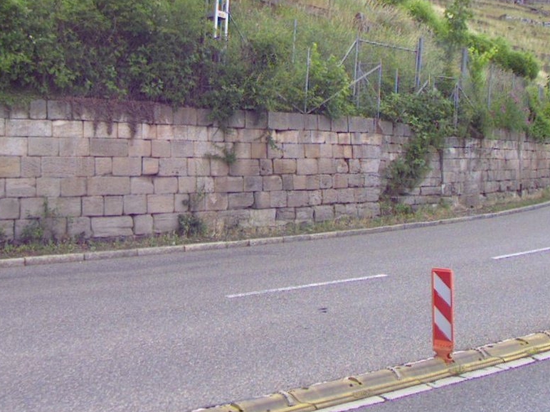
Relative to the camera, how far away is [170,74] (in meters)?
11.8

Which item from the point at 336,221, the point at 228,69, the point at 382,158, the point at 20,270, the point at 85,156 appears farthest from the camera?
the point at 382,158

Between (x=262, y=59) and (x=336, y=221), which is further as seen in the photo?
(x=336, y=221)

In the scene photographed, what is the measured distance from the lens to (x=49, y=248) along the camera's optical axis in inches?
392

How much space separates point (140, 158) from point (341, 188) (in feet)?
17.7

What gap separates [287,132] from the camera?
1405 cm

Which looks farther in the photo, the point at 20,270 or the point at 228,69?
the point at 228,69

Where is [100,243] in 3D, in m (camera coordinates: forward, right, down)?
(10.52, -2.66, 0.57)

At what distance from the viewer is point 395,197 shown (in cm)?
1705

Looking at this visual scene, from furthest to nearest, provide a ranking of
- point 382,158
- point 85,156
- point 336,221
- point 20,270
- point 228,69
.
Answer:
1. point 382,158
2. point 336,221
3. point 228,69
4. point 85,156
5. point 20,270

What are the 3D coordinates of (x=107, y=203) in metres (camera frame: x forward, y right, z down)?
(11.08, -2.71, -0.03)

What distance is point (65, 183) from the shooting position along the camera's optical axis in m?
10.5

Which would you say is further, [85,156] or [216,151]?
[216,151]

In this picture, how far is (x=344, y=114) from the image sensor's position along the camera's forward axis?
50.5 feet

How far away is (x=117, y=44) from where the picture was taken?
11.3 metres

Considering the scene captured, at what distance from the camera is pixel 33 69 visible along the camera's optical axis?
1048cm

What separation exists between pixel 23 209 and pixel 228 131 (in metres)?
4.22

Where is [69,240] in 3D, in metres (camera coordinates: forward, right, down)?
(10.40, -3.13, 0.52)

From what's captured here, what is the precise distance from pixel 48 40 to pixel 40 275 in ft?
13.4

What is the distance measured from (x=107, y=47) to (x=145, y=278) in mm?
4206

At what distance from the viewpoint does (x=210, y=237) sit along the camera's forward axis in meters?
12.1

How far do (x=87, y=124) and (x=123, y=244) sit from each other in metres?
1.92

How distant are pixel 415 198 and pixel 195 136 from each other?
7.18 m
